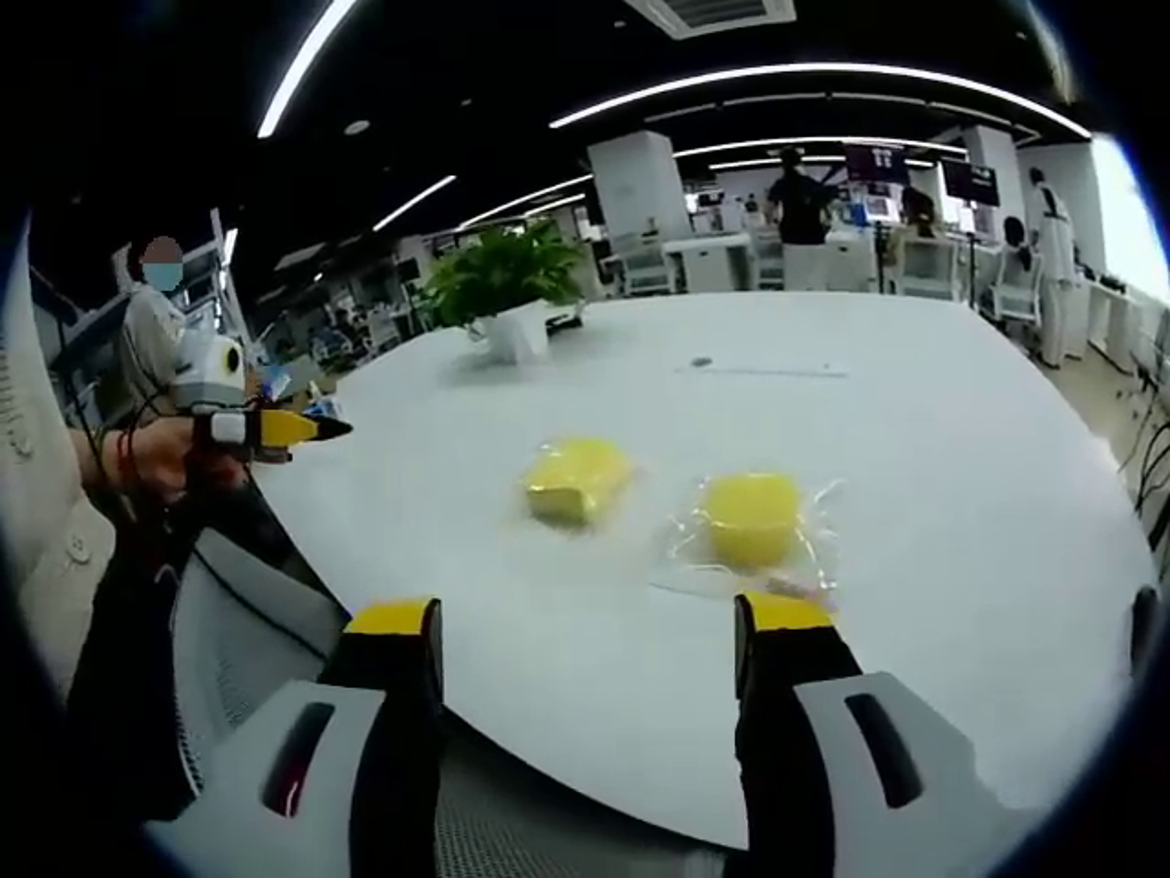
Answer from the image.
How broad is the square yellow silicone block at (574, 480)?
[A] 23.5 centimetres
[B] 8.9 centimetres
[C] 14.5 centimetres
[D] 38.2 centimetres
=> B
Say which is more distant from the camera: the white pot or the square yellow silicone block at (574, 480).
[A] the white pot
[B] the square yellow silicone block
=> A
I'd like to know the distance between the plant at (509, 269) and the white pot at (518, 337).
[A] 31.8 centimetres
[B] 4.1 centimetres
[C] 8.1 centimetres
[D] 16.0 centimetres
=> D
